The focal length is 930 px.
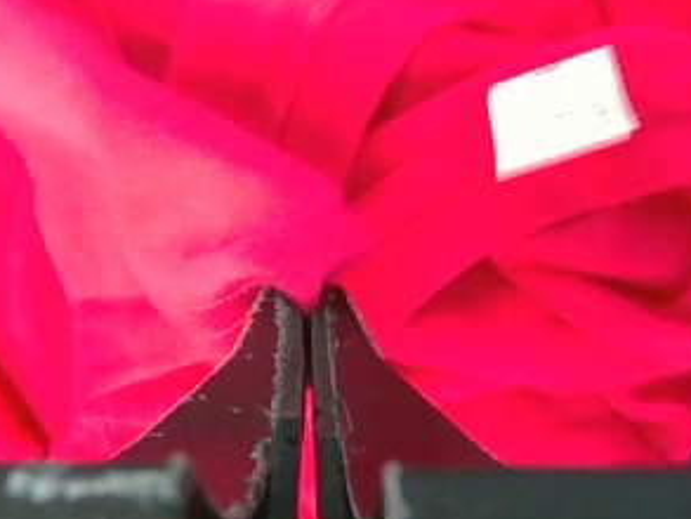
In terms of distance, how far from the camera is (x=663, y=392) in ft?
0.696

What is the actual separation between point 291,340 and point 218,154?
2.90 inches

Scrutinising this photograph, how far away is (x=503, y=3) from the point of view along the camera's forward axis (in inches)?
8.57

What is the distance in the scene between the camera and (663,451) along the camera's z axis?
0.216m

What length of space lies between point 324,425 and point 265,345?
0.083ft

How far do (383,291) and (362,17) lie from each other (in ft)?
0.201

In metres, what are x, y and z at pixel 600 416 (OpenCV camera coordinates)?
(0.058, 0.036, 0.217)

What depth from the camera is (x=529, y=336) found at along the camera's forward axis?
0.200 m

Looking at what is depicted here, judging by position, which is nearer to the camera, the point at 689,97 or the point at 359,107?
the point at 689,97

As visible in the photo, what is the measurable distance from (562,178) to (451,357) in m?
0.046

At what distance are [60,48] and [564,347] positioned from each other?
136 mm

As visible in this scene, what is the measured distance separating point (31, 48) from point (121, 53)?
29mm

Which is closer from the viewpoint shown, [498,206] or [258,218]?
[258,218]

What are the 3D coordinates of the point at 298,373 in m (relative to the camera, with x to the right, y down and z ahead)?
(-0.006, 0.013, 0.109)

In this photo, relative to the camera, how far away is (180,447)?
0.279 ft

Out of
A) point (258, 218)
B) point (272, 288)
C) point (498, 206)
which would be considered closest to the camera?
point (272, 288)

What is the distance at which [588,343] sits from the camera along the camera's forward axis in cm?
19.7

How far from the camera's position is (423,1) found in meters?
0.204

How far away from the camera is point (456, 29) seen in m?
0.200

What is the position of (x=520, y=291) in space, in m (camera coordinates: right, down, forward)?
(0.037, 0.007, 0.200)

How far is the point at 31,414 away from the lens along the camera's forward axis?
288 mm

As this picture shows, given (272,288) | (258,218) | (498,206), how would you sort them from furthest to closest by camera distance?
(498,206)
(258,218)
(272,288)

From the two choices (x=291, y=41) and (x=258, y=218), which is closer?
(x=258, y=218)
